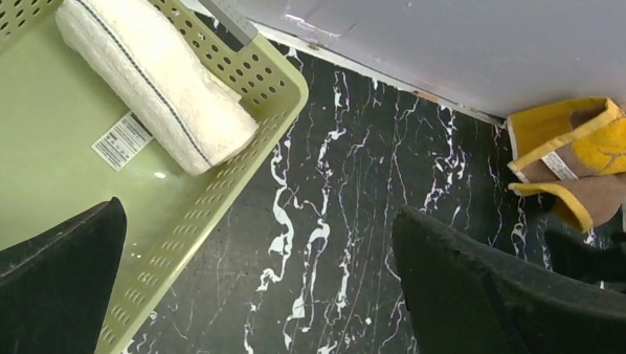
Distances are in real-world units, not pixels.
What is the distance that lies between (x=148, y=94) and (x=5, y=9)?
0.357 feet

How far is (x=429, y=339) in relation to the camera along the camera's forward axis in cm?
12.0

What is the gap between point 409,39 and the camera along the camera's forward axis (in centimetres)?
47.4

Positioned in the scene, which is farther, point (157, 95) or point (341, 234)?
point (341, 234)

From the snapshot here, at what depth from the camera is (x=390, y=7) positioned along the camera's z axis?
43.0 centimetres

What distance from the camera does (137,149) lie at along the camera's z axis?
14.26 inches

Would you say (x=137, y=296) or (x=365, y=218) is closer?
(x=137, y=296)

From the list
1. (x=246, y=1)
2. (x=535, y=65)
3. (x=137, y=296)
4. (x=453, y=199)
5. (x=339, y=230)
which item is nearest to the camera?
(x=137, y=296)

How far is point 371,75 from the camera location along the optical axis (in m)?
0.507

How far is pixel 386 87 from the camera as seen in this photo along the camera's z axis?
51.7cm

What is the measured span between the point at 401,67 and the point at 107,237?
17.52 inches

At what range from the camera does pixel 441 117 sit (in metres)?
0.554

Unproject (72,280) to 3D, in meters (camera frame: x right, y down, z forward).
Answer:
(-0.059, 0.025, 0.106)

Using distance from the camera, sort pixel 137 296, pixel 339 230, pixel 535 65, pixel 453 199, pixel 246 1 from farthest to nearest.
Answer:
pixel 453 199
pixel 535 65
pixel 339 230
pixel 246 1
pixel 137 296

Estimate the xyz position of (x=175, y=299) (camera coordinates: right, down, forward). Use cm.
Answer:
(-11.4, 10.1, 37.0)

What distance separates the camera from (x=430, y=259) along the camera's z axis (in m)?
0.119

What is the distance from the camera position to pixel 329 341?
439mm

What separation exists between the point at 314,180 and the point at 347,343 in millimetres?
159

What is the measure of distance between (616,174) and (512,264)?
0.564 meters

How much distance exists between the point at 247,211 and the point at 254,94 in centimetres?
10.7

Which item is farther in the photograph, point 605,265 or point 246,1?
point 605,265

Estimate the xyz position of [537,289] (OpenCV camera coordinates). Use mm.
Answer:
(38, 19, 82)

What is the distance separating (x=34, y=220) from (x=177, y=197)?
111 millimetres
